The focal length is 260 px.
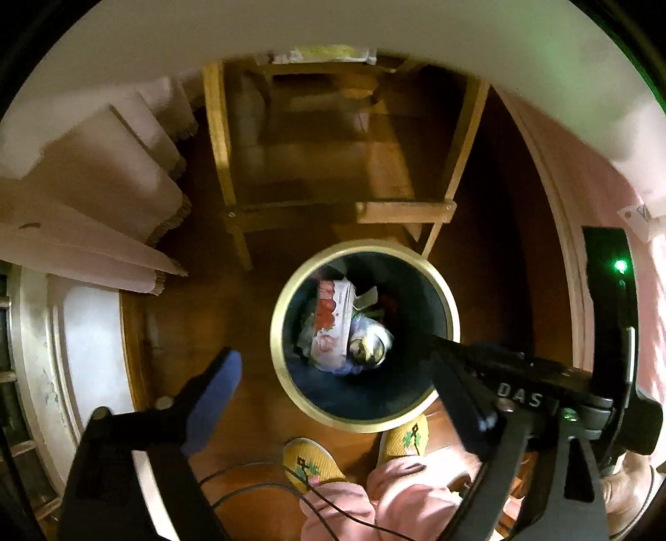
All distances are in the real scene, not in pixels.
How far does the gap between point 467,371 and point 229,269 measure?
50.8cm

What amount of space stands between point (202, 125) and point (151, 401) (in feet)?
2.383

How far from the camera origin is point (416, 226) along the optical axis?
0.584 m

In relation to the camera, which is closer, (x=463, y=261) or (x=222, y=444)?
(x=222, y=444)

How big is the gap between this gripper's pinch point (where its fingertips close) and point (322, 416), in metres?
0.187

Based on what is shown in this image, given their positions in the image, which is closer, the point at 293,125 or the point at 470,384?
the point at 470,384

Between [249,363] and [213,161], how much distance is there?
0.494 metres

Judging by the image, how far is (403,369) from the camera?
38.3 centimetres

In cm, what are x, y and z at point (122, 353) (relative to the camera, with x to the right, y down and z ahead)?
(-44.2, 15.2, 38.9)

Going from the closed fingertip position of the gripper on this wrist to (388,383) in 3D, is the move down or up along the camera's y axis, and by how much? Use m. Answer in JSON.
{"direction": "down", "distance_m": 0.130}

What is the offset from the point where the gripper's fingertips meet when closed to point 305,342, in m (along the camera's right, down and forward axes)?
(-0.042, 0.061, 0.260)

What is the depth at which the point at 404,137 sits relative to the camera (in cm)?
64.4

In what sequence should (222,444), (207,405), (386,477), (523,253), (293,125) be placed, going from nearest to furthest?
(207,405) → (386,477) → (222,444) → (523,253) → (293,125)

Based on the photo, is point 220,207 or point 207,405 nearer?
point 207,405

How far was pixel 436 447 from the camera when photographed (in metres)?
0.518

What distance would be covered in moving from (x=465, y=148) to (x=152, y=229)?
1.901 ft

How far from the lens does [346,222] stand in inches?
16.79

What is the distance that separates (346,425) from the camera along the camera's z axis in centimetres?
27.0

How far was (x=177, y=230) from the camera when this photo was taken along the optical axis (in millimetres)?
505

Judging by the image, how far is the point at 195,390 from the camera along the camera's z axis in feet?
0.248

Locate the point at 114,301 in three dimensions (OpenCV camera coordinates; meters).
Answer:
(-0.458, 0.042, 0.394)

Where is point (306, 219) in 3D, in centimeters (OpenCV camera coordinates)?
(-4.1, -10.1, 41.0)

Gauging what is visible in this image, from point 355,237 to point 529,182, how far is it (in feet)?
1.502

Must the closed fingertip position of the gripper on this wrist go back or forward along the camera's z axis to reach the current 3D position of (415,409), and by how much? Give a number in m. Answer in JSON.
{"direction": "forward", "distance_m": 0.149}

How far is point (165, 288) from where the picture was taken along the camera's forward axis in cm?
48.6

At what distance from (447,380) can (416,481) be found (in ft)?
1.468

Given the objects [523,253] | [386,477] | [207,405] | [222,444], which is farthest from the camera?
[523,253]
